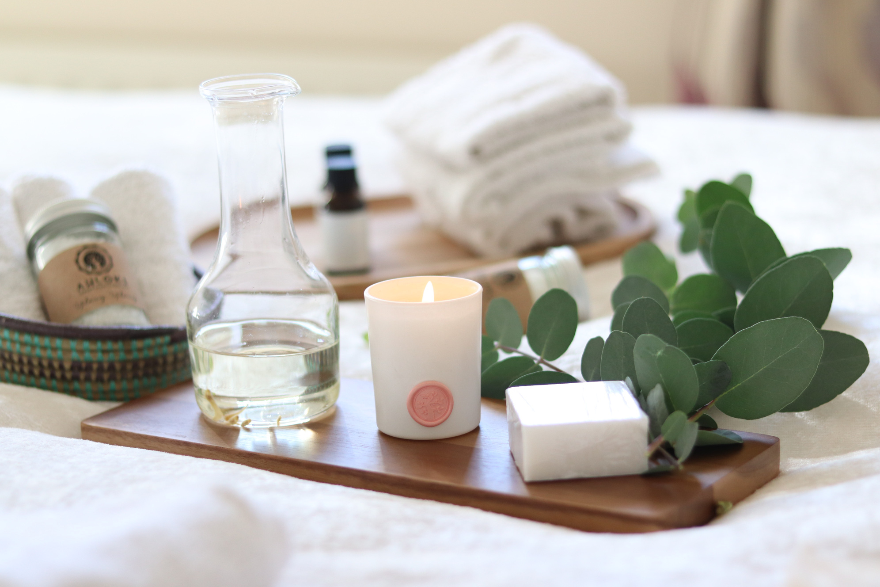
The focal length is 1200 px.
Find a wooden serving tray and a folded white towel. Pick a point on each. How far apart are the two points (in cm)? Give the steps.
Wooden serving tray: pixel (446, 464), depth ≈ 70.3 cm
Folded white towel: pixel (525, 199), depth ≈ 105.8 cm
Gap in the image plane ≈ 19.6 cm
Depth gap = 105.8 - 70.3 = 35.5 cm
Straight-line distance = sqrt(gap in the image plane^2 + depth gap^2) = sqrt(19.6^2 + 35.5^2) = 40.6 cm
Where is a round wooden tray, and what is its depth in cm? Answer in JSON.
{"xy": [428, 245], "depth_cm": 113.8}
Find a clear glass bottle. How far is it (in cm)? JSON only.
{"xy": [260, 277], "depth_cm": 75.8}
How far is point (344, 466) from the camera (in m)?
0.70
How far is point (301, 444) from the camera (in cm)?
72.8
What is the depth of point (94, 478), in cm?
69.1
